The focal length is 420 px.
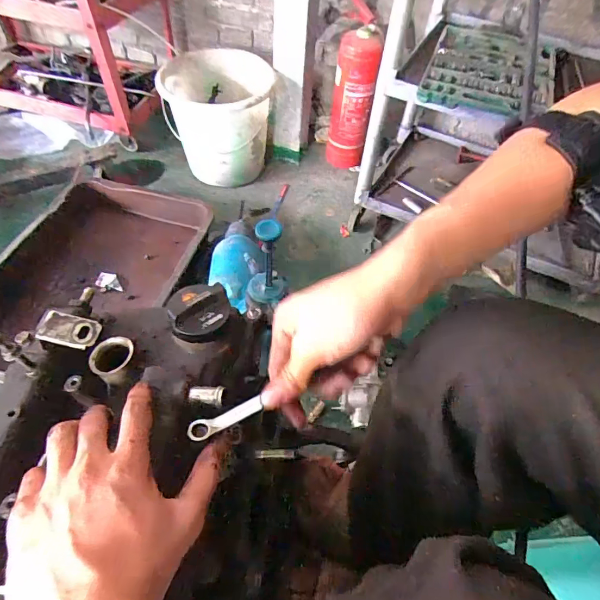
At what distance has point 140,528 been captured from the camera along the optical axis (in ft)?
0.74

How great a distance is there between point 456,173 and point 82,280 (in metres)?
1.18

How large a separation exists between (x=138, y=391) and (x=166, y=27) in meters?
1.47

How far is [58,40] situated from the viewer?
1.56m

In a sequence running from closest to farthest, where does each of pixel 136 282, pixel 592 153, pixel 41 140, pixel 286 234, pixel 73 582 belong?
pixel 73 582 → pixel 592 153 → pixel 136 282 → pixel 286 234 → pixel 41 140

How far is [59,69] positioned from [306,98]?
863 millimetres

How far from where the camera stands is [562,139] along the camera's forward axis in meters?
0.28

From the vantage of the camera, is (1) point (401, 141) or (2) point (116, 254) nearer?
(2) point (116, 254)

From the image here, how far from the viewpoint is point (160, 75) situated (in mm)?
1211

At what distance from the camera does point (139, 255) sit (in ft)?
3.81

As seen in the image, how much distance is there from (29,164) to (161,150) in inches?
16.51

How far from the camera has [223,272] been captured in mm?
986

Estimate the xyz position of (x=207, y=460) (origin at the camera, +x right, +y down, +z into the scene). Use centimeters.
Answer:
(-6.0, 10.4, 27.4)

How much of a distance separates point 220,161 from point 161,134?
37.2 centimetres

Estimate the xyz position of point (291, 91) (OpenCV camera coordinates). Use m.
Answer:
(-0.027, -0.638, 1.286)

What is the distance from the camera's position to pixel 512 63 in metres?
1.00

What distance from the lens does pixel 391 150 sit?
1501 millimetres

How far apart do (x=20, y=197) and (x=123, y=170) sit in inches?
11.74

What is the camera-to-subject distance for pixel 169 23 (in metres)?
1.36

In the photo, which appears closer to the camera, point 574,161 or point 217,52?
point 574,161

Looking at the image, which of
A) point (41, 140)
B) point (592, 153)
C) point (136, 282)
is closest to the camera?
point (592, 153)

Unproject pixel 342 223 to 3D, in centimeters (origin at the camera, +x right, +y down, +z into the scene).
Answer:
(13.3, -23.8, 130.8)

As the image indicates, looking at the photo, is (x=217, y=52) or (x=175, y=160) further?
(x=175, y=160)
